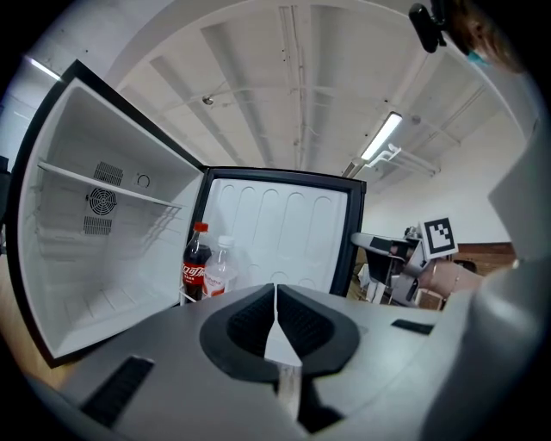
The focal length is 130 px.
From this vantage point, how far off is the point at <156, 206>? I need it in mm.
Roughly 358 mm from the viewpoint.
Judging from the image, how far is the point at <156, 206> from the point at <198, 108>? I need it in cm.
It's about 408.2 cm.
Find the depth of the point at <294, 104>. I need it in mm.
2157 mm, roughly.
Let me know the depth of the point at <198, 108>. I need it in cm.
It's roughly 257.6 cm from the lens.
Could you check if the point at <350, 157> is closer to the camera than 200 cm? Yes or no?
no
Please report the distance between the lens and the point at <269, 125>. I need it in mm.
The camera is 3004 mm from the point at <269, 125>.
